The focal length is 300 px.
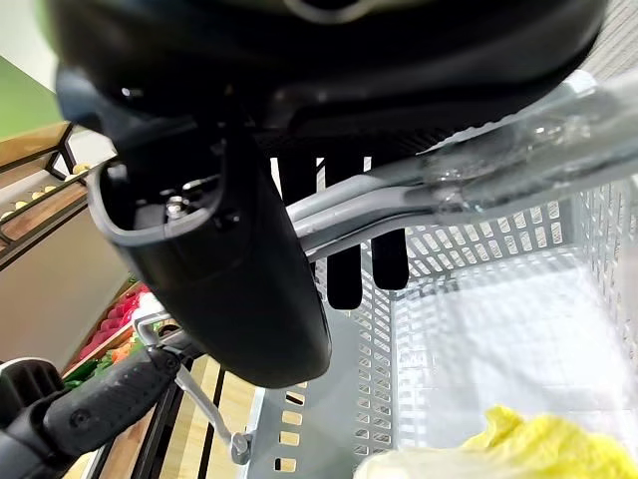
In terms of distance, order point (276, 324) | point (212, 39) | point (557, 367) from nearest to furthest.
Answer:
point (212, 39) → point (276, 324) → point (557, 367)

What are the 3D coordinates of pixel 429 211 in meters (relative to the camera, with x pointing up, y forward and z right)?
(0.011, 0.090, 0.033)

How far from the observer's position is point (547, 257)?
325 millimetres

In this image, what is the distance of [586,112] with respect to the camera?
75mm

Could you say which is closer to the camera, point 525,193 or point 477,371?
point 525,193

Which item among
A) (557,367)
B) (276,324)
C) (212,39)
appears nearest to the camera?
(212,39)

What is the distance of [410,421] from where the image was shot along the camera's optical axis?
31.8cm

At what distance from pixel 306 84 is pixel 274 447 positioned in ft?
0.84

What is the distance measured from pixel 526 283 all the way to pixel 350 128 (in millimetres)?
350

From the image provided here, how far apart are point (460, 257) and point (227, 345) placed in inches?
13.82

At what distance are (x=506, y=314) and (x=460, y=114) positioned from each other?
330 millimetres

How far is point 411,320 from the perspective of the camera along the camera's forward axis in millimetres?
381

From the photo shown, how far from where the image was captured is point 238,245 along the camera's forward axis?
0.06 meters

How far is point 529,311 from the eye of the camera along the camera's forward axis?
0.31 meters

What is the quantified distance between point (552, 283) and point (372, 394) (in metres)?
0.22

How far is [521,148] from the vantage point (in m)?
0.08

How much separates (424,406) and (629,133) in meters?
0.33

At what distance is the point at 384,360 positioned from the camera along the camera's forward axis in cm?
36.0

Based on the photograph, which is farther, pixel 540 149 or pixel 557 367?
pixel 557 367

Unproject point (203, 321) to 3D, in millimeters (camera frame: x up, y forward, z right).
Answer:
(-16, 66, -25)

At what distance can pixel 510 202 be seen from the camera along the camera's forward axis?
8.5cm

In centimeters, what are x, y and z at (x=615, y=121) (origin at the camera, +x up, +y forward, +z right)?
(3.1, 7.2, 7.3)

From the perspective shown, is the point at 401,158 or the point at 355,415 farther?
the point at 355,415
